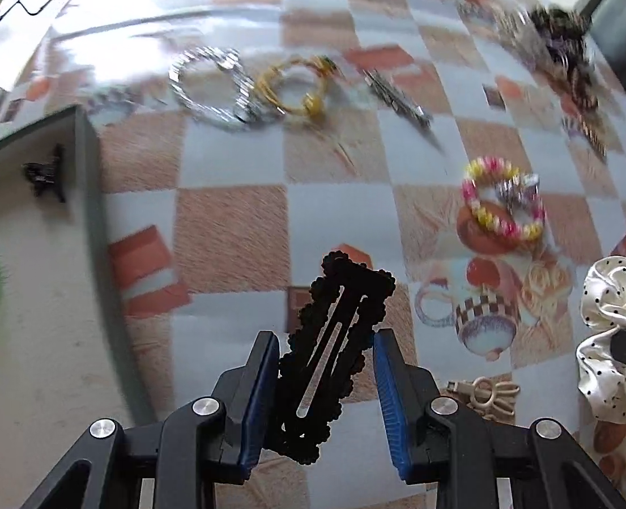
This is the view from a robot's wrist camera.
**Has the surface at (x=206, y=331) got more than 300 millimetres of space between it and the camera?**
no

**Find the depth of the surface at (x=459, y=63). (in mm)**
271

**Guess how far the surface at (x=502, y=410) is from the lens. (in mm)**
178

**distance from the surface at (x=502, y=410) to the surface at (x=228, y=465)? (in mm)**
183

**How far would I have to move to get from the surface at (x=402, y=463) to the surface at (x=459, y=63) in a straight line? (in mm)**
326

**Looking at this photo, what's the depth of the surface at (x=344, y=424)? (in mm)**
170

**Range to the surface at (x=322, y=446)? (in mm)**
165

